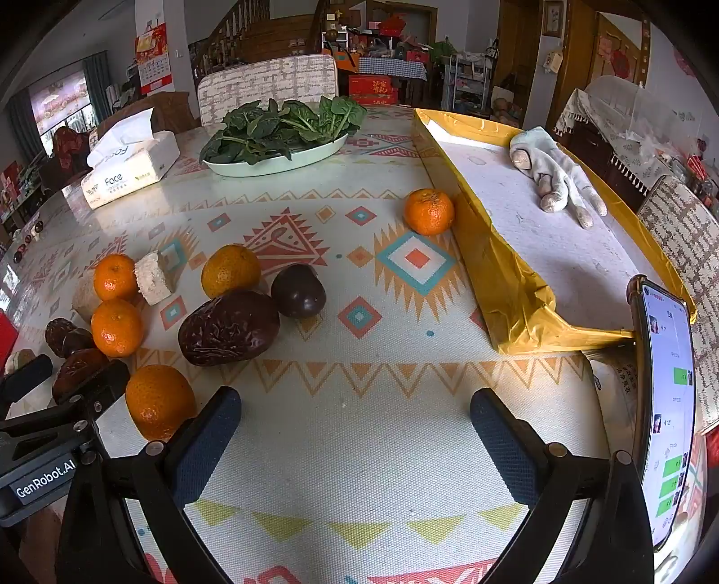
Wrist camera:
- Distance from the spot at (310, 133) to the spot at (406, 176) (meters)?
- 0.098 m
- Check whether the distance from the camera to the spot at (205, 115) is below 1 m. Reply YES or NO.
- YES
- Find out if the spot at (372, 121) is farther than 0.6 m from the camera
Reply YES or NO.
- NO
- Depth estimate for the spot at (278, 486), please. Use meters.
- 0.092 m
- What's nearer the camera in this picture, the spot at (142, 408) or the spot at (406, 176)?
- the spot at (142, 408)
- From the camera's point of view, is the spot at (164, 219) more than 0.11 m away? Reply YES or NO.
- YES
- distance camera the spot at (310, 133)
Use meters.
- 0.214 m
